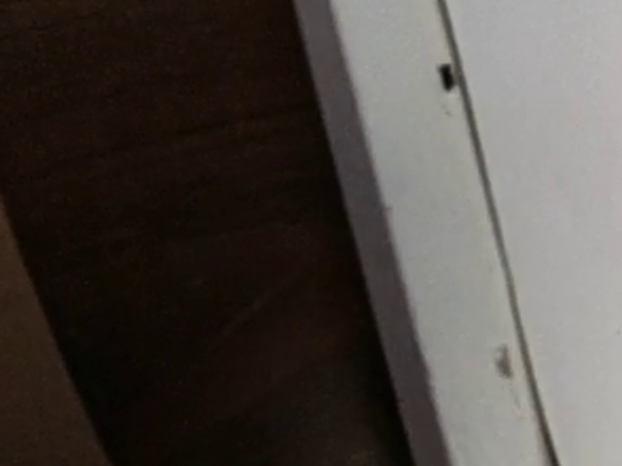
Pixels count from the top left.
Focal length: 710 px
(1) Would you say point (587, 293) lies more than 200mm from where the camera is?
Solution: No
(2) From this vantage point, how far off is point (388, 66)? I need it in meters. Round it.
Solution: Looks like 0.11m.
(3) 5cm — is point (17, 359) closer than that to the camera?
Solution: No
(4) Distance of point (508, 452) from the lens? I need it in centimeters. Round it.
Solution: I'd say 11cm.
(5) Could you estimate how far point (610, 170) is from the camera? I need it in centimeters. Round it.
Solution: 13cm.
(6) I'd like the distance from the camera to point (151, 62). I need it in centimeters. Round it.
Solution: Depth: 11cm.
